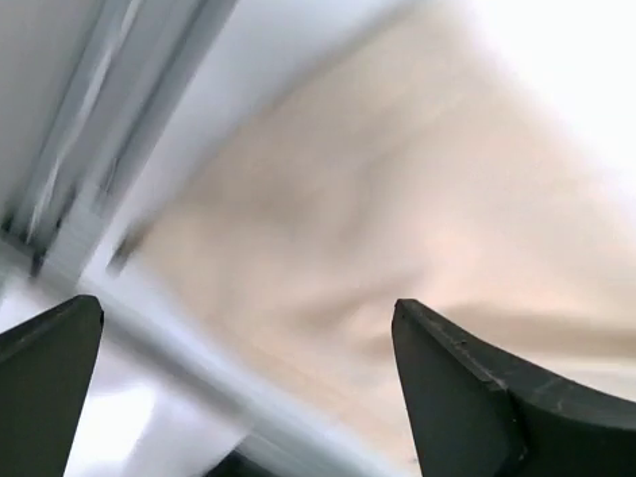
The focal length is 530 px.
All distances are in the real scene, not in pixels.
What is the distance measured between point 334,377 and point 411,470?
0.097 meters

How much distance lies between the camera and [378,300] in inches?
11.75

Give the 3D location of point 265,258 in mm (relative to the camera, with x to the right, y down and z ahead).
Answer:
(-30, 11, 294)

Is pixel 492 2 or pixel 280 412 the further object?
pixel 280 412

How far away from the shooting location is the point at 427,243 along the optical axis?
0.277m

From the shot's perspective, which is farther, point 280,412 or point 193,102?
point 280,412

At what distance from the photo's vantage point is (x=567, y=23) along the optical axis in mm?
219

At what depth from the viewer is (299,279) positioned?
0.298 m

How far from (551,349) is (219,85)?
0.734 ft

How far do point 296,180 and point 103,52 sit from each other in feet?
0.433

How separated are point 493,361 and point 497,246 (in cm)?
18.3

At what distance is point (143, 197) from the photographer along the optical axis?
284 mm

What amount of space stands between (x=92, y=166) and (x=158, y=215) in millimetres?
59

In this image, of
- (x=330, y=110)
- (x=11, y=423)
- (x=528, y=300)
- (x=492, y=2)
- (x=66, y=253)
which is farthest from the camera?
(x=66, y=253)

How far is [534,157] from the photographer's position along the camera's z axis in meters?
0.247

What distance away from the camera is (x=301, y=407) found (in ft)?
1.149

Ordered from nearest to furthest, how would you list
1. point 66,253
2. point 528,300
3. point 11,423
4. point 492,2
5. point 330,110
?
1. point 11,423
2. point 492,2
3. point 330,110
4. point 528,300
5. point 66,253

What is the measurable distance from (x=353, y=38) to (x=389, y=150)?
0.053 m

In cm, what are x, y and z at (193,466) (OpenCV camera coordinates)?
(-9.4, 17.4, 39.1)

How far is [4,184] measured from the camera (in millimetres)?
317

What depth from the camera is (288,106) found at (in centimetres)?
24.9

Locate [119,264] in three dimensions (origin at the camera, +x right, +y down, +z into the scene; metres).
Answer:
(-0.120, 0.016, 0.310)

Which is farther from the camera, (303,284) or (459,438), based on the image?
(303,284)
